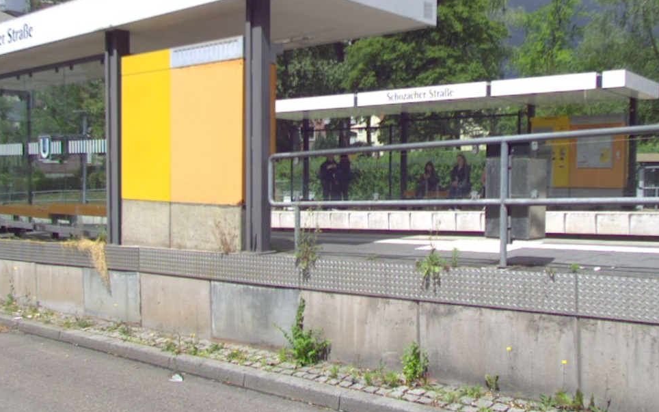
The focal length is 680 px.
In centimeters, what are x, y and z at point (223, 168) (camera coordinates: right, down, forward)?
(-102, -35, 649)

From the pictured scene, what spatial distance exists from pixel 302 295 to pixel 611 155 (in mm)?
11007

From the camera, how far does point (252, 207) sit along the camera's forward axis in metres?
6.27

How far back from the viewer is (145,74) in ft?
23.7

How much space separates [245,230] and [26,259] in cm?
418

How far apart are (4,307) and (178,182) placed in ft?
12.7

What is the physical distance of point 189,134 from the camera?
22.3 feet

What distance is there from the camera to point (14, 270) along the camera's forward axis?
30.3 feet

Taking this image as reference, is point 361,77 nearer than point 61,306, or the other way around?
point 61,306

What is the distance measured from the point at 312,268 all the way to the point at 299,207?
0.56 m

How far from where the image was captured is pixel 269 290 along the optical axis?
6.01 metres

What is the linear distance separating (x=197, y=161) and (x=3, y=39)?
427cm

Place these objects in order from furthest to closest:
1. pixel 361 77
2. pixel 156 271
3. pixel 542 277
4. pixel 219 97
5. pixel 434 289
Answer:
pixel 361 77 → pixel 156 271 → pixel 219 97 → pixel 434 289 → pixel 542 277

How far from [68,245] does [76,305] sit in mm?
710

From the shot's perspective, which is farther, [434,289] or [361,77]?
[361,77]

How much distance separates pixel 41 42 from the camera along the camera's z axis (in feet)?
27.9

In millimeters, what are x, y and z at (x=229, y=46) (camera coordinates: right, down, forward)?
(-949, -1457, 6377)

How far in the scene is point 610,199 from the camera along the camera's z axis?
4.29m

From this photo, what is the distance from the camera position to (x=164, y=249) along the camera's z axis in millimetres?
7106

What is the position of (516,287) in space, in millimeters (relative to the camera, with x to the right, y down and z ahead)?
(1231, 521, 4537)

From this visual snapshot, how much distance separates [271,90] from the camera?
6318 mm

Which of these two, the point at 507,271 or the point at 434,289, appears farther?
the point at 434,289

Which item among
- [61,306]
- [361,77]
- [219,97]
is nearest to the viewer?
[219,97]
